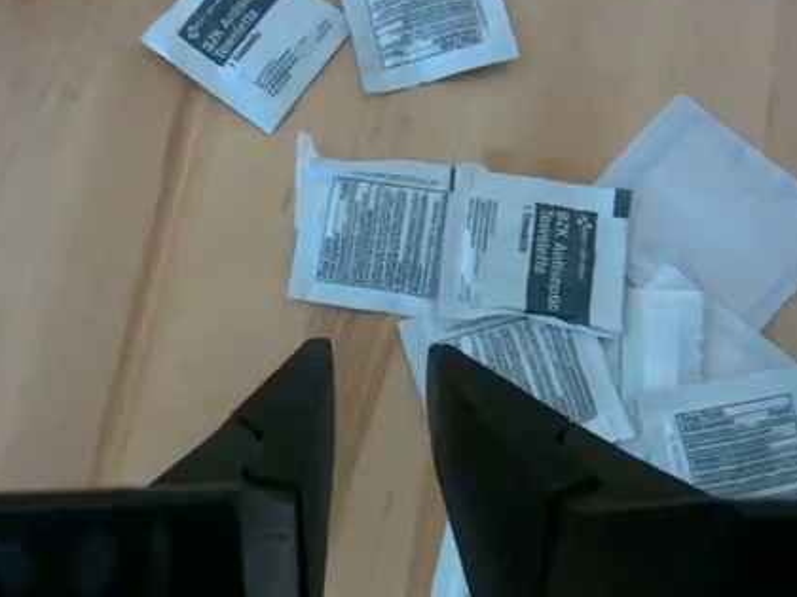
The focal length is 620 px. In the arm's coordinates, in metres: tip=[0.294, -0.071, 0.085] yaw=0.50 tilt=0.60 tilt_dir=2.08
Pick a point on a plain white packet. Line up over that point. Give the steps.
Plain white packet: pixel (424, 6)
Going straight down, the gripper lands at: (366, 390)
Gap right in the picture ≈ 0.022 m
Gap up in the picture ≈ 0.126 m
Picture right, in the arm's axes = (cos(yaw), sin(yaw)) = (cos(0.50), sin(0.50)) = (0.878, 0.479)
Picture up, in the arm's axes = (-sin(yaw), cos(yaw)) = (-0.479, 0.878)
Move = gap right · picture right + gap up · picture up = 0.022 · (0.878, 0.479) + 0.126 · (-0.479, 0.878) = (-0.041, 0.121) m
New position = tip + move = (0.294, -0.071) + (-0.041, 0.121) = (0.253, 0.050) m
Length of the move = √((-0.041)² + 0.121²) = 0.128 m
Lined up before the move (within 0.02 m)? 0.128 ≥ 0.02, so no
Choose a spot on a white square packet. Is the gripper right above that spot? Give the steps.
White square packet: pixel (537, 230)
Going straight down, the gripper lands at: (366, 390)
Gap right in the picture ≈ 0.054 m
Gap up in the picture ≈ 0.048 m
Picture right, in the arm's axes = (cos(yaw), sin(yaw)) = (cos(0.50), sin(0.50)) = (0.878, 0.479)
Picture up, in the arm's axes = (-sin(yaw), cos(yaw)) = (-0.479, 0.878)
Move = gap right · picture right + gap up · picture up = 0.054 · (0.878, 0.479) + 0.048 · (-0.479, 0.878) = (0.024, 0.068) m
New position = tip + move = (0.294, -0.071) + (0.024, 0.068) = (0.318, -0.003) m
Length of the move = √(0.024² + 0.068²) = 0.072 m
Lined up (within 0.02 m)? 0.072 ≥ 0.02, so no
